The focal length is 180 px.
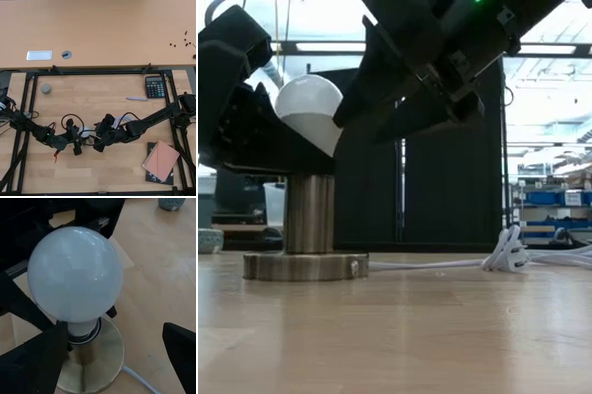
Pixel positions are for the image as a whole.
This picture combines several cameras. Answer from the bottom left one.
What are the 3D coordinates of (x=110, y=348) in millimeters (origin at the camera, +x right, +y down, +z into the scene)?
(16, 66, 221)

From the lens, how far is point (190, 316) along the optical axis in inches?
10.09

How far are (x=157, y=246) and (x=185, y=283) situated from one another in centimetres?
10.1

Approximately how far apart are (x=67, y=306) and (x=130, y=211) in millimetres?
403

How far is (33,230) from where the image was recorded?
141 mm

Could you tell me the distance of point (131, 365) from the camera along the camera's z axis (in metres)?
0.216

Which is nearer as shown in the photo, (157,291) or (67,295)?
(67,295)

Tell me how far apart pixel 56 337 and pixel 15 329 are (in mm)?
189

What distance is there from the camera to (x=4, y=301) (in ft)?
0.403

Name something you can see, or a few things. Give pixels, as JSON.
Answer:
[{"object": "socket post", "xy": [81, 340]}]

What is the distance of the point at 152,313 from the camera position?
0.848ft

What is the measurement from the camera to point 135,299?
0.274m

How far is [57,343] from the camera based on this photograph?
0.085 m

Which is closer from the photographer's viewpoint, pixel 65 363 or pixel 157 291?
pixel 65 363

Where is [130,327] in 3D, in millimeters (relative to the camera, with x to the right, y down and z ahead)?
(46, 43, 246)

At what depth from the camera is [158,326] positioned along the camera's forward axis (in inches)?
9.70

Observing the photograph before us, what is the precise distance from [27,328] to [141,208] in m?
0.390

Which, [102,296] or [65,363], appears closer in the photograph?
[102,296]
